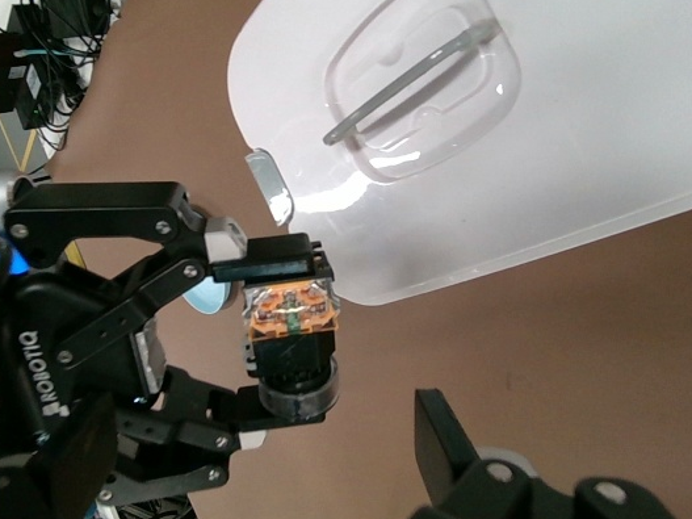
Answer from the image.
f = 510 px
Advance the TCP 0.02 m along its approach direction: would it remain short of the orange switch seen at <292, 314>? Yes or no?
yes
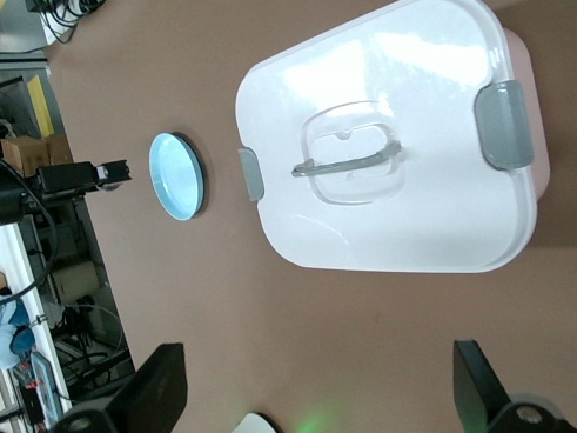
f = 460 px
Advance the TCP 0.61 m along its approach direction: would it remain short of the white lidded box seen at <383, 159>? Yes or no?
no
